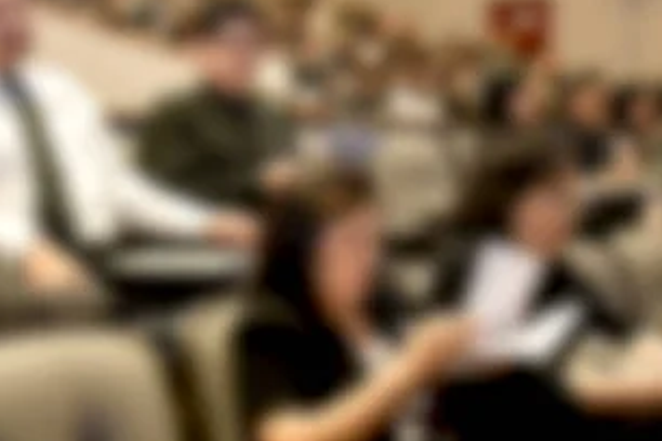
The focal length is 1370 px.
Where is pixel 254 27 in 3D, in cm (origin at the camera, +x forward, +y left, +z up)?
(257, 14, 36)

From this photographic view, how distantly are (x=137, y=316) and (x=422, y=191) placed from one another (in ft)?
6.67

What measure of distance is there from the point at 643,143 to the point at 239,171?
3001 mm

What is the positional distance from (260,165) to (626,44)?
6.24 m

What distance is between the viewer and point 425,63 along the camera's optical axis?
6667 millimetres

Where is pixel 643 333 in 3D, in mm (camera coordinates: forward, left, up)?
(2058, -458, -167)

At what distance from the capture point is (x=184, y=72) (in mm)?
7770

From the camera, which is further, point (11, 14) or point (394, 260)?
point (394, 260)

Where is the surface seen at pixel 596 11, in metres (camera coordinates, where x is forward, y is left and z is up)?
(8.60, -1.63, 1.29)

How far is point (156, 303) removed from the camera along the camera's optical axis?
2039mm

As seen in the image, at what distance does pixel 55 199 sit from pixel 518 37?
23.9ft

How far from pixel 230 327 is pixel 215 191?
95 centimetres

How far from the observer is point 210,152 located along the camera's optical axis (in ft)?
8.34

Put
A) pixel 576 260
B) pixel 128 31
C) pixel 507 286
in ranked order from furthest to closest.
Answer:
pixel 128 31
pixel 576 260
pixel 507 286

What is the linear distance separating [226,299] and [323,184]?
10.4 inches

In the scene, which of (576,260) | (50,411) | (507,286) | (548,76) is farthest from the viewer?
(548,76)

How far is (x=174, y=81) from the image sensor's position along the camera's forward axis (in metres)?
7.78

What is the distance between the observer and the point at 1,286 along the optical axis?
1.65 metres

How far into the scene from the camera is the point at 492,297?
1.94 m

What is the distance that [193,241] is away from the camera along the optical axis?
87.4 inches

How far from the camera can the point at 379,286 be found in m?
1.73

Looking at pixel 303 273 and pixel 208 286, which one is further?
pixel 208 286

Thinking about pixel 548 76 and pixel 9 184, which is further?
pixel 548 76
